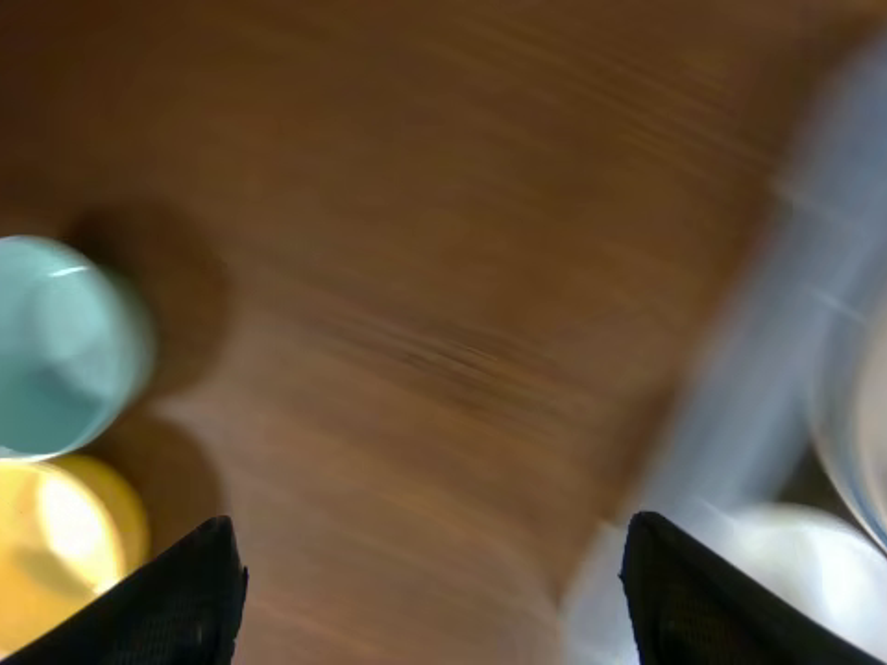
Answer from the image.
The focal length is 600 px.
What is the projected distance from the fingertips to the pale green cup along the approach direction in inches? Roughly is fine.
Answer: 10 inches
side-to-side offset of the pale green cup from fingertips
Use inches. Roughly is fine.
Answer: left by 10 inches
